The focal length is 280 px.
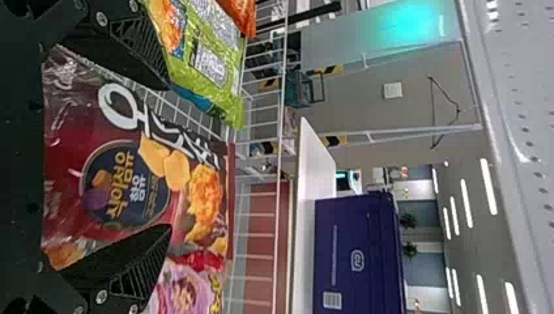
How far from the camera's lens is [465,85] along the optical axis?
5.856ft

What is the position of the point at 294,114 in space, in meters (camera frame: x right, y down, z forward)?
(0.101, -0.280, 1.861)

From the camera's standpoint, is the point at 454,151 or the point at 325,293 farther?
the point at 454,151

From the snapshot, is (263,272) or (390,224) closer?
(390,224)

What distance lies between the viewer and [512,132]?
0.285 metres

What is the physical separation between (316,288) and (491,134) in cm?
94.9

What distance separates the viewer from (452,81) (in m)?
1.830

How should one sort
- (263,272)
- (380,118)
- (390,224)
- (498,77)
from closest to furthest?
(498,77) < (390,224) < (263,272) < (380,118)

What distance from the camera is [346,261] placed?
41.51 inches

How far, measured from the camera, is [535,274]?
0.799ft

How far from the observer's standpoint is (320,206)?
1184mm

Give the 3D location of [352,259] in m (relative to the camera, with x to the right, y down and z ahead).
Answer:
(0.270, 0.380, 1.046)

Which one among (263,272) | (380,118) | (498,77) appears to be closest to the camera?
(498,77)

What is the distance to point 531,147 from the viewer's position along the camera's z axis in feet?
0.897

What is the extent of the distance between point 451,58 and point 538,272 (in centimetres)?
203.6

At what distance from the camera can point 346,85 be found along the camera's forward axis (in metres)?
2.181

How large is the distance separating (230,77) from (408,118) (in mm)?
1779

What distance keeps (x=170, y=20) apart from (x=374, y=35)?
2.086 m

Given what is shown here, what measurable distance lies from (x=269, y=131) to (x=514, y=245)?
82.69 inches

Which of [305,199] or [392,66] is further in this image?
[392,66]

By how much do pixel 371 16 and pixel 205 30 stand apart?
7.050 feet

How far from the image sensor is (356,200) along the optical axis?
3.648 ft

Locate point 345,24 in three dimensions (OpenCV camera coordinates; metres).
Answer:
(0.521, -1.044, 2.212)
